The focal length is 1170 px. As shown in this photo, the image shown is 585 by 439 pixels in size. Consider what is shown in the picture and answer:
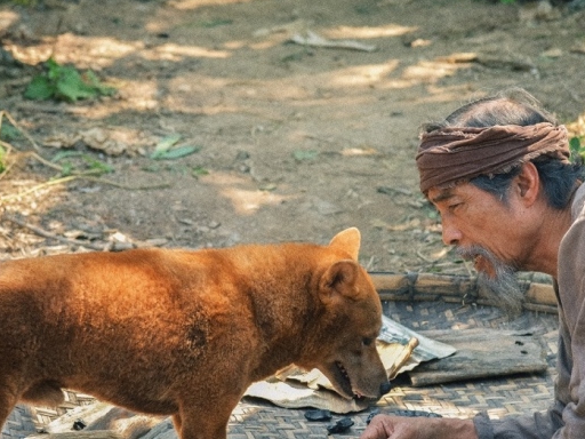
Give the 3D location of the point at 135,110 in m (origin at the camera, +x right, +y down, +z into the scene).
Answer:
(-1.28, -0.89, 9.57)

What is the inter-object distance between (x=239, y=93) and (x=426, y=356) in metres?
5.05

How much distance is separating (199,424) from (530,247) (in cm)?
128

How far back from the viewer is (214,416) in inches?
159

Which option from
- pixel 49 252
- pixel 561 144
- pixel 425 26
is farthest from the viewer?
pixel 425 26

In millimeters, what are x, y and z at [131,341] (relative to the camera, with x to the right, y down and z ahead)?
(-538, 408, 3933)

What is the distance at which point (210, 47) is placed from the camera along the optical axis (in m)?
11.2

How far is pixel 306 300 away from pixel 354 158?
14.7 feet

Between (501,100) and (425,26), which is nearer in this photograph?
(501,100)

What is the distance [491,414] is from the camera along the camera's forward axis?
5.12 m

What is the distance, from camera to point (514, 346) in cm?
555

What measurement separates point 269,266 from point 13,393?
100 cm

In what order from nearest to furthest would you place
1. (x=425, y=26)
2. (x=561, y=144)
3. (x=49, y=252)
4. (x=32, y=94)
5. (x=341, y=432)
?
(x=561, y=144)
(x=341, y=432)
(x=49, y=252)
(x=32, y=94)
(x=425, y=26)

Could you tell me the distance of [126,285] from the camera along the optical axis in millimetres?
3942

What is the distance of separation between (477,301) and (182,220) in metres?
2.37

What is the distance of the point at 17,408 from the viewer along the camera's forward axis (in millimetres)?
5043

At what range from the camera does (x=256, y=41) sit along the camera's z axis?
1134 centimetres

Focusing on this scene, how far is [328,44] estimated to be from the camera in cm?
1108

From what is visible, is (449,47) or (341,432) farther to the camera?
(449,47)

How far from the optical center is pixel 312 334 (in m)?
4.40

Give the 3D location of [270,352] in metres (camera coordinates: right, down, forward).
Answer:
(-0.08, 0.49, 4.29)

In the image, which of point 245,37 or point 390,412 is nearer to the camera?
point 390,412

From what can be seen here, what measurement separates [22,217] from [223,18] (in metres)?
5.11
